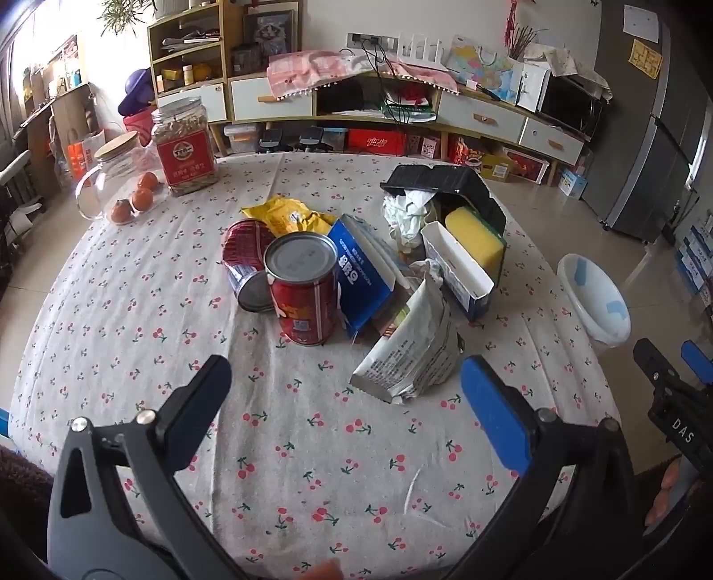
camera range to the point at x=391, y=112 (centimetres): 100.5
camera range to the point at x=399, y=462 (centimetres): 16.8
camera range to the point at x=537, y=319 (centimetres): 25.5
camera range to the point at x=450, y=87 (centimetres): 90.3
